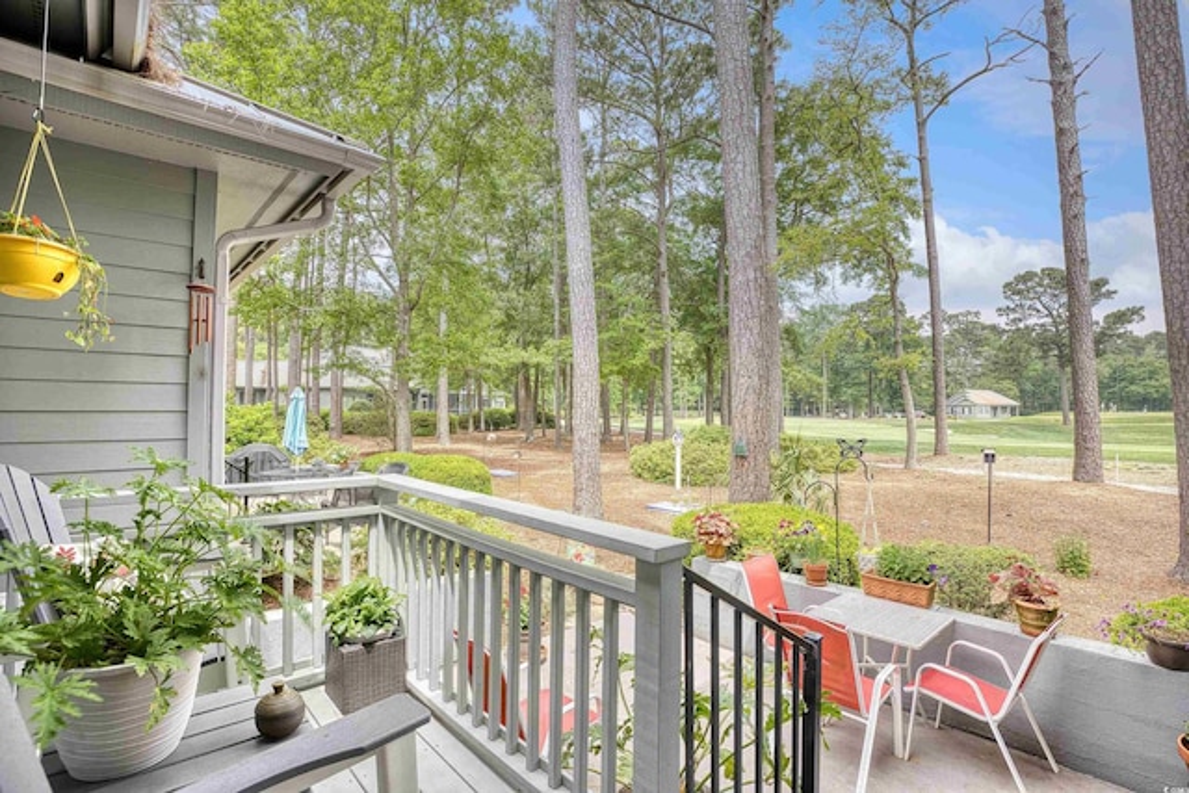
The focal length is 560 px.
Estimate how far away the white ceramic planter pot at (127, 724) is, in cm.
116.0
